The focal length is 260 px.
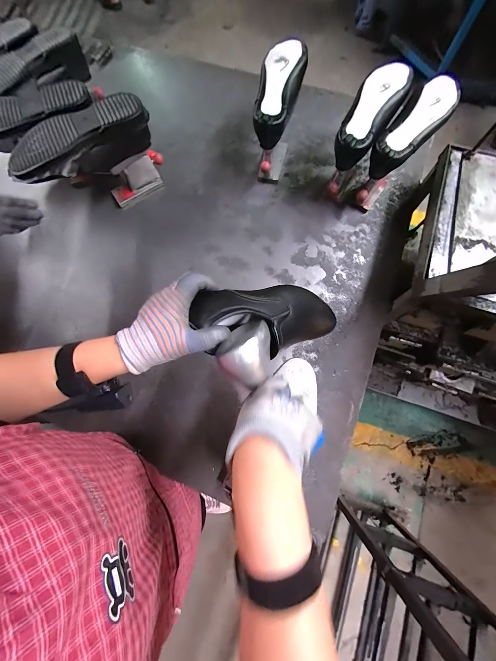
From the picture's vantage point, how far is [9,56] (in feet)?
1.96

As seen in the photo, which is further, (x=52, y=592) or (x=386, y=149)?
(x=386, y=149)

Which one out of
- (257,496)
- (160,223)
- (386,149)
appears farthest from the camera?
(160,223)

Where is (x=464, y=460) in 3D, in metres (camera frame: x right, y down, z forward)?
(0.999, 0.600, 1.176)

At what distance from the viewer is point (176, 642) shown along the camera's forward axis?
107.4 cm

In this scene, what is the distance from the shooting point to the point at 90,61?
34.85 inches

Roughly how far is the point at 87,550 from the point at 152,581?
0.378ft

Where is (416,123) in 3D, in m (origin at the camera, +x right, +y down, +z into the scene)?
(0.364, -0.447, 0.552)

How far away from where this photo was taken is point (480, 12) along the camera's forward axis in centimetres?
141.6

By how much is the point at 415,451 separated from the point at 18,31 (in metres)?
1.92

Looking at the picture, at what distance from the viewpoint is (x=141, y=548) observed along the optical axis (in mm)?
281

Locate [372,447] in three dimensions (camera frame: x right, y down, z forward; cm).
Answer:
(59.0, 55.2, 120.5)

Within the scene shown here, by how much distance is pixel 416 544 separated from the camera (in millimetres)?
811

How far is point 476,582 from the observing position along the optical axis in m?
1.05

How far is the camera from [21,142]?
54.4 centimetres

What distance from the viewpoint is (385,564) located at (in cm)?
64.0

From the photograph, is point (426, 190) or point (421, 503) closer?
point (426, 190)

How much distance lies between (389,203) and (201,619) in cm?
176.0

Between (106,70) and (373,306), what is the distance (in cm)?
120.3

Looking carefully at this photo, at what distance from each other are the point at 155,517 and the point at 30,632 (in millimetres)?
245

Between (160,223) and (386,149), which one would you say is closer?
(386,149)

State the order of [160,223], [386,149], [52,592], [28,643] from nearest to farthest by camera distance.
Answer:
[28,643]
[52,592]
[386,149]
[160,223]

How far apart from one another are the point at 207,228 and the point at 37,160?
1.215 feet
